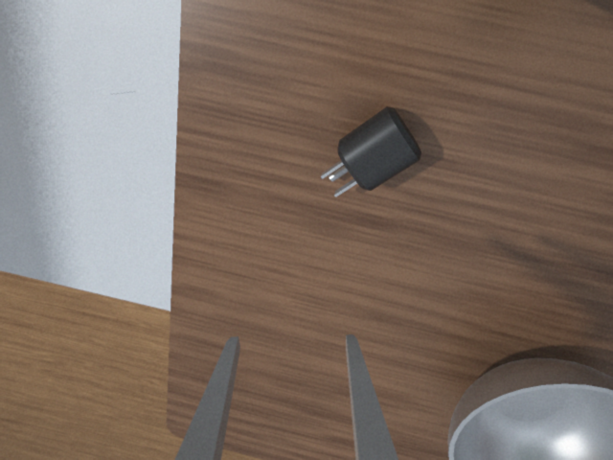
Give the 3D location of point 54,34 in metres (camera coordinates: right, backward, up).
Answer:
(-0.143, -0.230, 0.111)

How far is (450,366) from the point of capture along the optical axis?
0.29 m

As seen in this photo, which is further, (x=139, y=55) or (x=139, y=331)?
(x=139, y=331)

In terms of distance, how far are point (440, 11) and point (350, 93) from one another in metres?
0.06

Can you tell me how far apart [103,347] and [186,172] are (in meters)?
1.48

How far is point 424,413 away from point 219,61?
29.0 centimetres

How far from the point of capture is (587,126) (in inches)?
8.23

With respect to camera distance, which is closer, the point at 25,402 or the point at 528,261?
the point at 528,261

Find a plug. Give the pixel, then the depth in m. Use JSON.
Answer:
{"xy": [374, 151], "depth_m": 0.202}

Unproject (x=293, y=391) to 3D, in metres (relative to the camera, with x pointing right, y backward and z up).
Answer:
(-0.010, -0.327, -0.131)

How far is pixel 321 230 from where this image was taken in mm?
259

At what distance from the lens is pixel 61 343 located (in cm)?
150.9

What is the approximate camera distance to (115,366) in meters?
1.52

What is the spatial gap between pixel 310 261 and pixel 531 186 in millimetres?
138

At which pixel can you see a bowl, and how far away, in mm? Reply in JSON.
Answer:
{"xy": [534, 413], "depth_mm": 295}

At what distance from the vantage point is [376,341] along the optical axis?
0.958 feet

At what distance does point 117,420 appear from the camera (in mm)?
1668

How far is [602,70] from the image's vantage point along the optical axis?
19.7 cm

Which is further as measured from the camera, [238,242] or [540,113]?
[238,242]
